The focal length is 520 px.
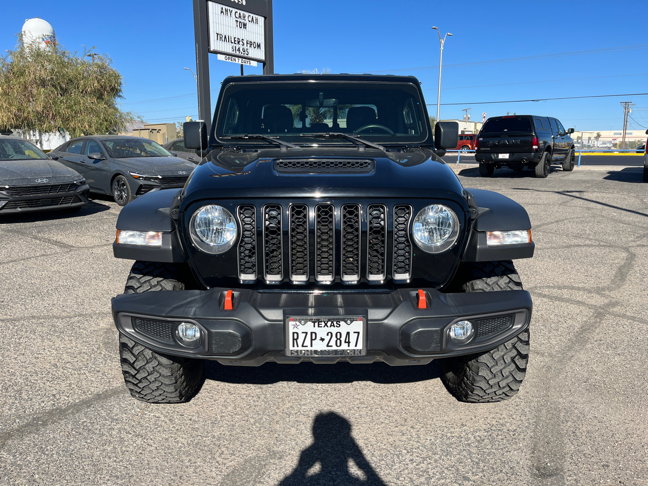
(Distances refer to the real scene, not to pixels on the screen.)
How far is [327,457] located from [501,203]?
166cm

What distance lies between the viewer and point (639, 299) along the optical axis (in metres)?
4.86

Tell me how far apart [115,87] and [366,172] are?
2479cm

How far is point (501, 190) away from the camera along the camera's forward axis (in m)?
13.4

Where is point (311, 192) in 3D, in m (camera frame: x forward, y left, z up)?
(2.42, 0.06, 0.23)

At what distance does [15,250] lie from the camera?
6.88 meters

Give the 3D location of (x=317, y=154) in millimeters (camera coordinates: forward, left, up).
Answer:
(3074, 37, 526)

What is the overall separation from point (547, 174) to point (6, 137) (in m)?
14.9

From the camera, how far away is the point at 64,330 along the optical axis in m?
4.07

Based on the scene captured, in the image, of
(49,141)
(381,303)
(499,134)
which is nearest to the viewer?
(381,303)

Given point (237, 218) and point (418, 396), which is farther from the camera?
point (418, 396)

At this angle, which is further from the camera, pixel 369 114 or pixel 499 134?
pixel 499 134

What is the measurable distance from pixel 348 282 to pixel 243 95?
2.02 metres

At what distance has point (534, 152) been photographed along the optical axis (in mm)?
15688

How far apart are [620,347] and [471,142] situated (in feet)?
118

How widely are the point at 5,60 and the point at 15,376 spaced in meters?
25.8

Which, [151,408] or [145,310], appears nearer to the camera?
[145,310]

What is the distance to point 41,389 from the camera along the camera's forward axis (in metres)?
3.15

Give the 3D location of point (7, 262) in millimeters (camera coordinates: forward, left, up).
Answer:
(6234, 3802, -231)

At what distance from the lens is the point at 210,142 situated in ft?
12.4

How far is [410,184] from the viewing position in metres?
2.50

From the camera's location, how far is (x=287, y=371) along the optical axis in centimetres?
346

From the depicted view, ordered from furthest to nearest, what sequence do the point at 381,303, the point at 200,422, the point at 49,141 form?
1. the point at 49,141
2. the point at 200,422
3. the point at 381,303
